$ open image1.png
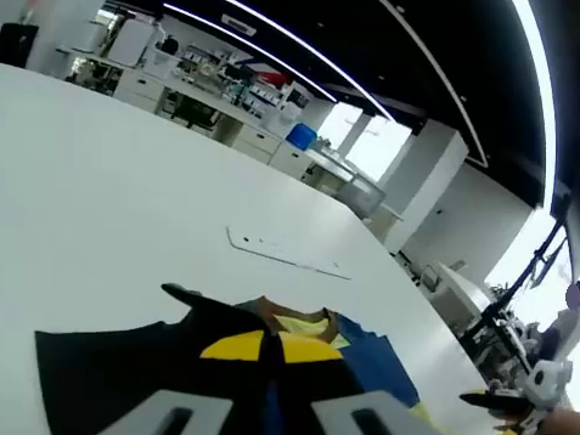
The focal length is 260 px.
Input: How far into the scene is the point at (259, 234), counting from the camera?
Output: 0.474 m
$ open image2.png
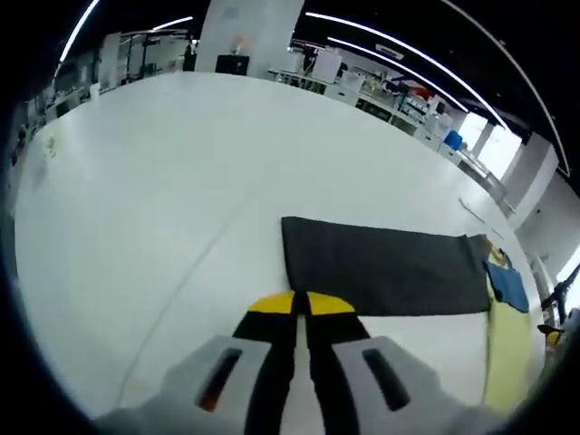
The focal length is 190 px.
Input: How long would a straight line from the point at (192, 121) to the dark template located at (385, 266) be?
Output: 0.408 m
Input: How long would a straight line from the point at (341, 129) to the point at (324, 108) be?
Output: 0.194 m
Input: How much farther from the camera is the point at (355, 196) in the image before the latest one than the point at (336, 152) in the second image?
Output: 2.500 m
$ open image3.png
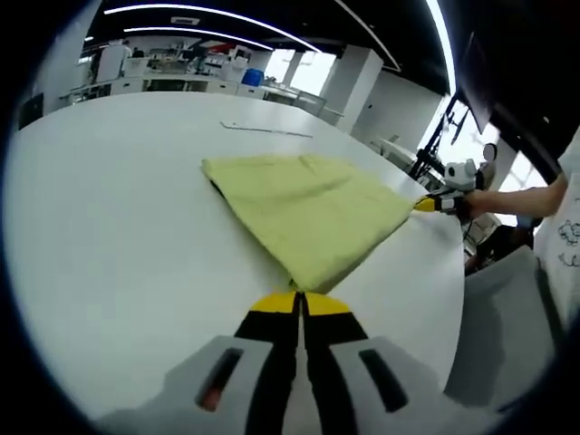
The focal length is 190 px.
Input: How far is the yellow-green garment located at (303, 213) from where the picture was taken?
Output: 0.229 m
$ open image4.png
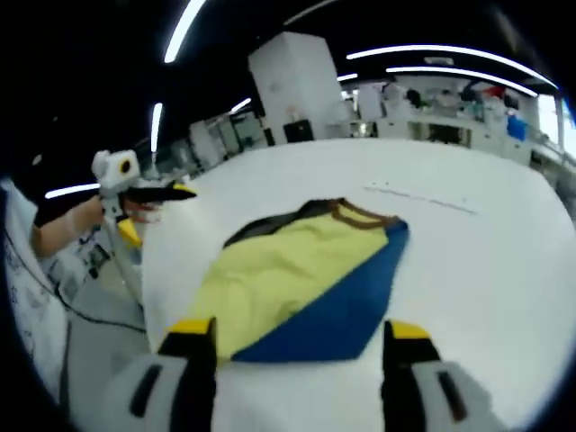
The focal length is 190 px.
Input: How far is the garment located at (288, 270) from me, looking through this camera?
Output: 0.254 m
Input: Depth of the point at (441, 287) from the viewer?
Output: 0.177 m
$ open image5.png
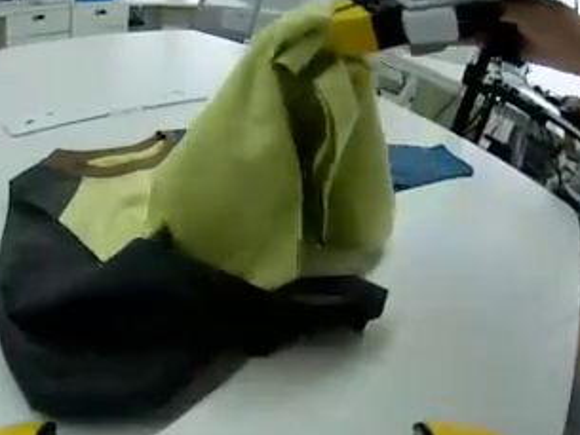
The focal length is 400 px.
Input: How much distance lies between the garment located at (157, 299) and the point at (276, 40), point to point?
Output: 0.154 m
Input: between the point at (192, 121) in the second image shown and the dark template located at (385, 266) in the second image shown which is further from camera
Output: The point at (192, 121) in the second image shown
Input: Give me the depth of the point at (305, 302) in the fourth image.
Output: 0.193 m
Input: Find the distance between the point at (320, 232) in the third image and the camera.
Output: 0.211 m
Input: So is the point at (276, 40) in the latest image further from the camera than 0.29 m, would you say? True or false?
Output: False
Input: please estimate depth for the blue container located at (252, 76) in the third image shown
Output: 2.067 m
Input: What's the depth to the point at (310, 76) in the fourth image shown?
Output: 2.055 m
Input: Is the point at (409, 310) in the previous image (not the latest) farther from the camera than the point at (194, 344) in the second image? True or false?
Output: True
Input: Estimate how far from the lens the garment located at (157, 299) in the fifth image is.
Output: 0.191 m
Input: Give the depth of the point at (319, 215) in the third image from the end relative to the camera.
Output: 0.238 m
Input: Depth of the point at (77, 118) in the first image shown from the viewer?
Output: 0.414 m
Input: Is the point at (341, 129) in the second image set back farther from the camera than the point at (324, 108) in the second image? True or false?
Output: False
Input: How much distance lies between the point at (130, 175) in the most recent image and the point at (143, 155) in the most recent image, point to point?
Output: 0.052 m
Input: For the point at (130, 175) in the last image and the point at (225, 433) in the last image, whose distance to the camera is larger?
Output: The point at (130, 175) in the last image
